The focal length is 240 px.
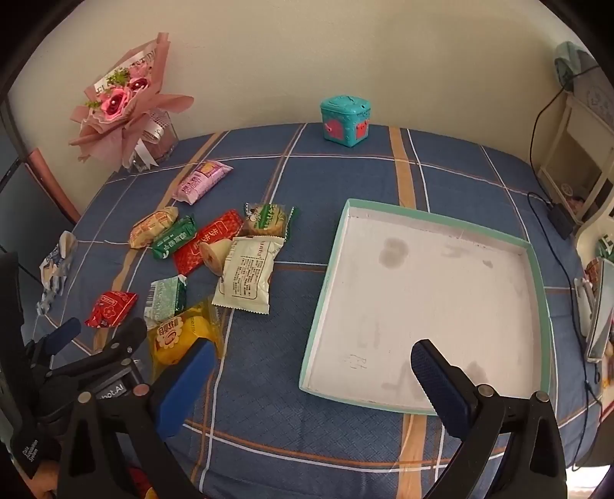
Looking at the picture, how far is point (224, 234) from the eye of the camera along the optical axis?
0.306m

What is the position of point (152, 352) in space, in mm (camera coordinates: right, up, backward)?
(-178, -92, -210)

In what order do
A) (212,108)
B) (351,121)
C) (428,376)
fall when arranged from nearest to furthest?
(428,376) < (351,121) < (212,108)

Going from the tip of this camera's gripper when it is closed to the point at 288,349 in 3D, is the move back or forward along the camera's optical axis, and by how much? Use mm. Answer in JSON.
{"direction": "forward", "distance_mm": 103}

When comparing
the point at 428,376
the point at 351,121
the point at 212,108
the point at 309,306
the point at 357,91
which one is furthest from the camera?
the point at 212,108

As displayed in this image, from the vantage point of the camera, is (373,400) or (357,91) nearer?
(373,400)

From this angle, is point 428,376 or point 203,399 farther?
point 203,399

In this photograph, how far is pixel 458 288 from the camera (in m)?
0.244

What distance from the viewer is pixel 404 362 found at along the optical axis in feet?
0.694

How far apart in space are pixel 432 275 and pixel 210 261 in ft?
0.895

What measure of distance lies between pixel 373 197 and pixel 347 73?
33.4 cm

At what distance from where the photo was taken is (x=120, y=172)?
0.510 metres

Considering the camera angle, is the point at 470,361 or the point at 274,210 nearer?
the point at 470,361

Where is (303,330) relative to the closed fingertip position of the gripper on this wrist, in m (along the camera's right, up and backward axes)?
(-0.009, -0.026, -0.113)

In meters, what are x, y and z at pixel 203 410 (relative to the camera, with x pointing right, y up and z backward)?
(-0.114, -0.148, -0.199)

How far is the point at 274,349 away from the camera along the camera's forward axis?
0.233 metres

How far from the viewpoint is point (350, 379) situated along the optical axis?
0.688 ft

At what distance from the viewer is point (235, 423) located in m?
0.192

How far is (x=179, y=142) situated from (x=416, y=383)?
74.8 centimetres

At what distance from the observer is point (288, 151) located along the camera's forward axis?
1.336 ft

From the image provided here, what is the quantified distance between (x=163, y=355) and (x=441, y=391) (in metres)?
0.242

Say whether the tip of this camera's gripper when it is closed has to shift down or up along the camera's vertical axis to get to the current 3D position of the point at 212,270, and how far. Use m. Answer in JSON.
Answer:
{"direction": "up", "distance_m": 0.036}

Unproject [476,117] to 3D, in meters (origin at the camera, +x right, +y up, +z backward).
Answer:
(0.401, 0.371, -0.376)

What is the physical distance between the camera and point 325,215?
0.316 m

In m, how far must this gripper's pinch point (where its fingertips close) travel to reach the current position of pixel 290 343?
0.115

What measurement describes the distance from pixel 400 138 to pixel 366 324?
402mm

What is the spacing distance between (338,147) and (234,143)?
233 millimetres
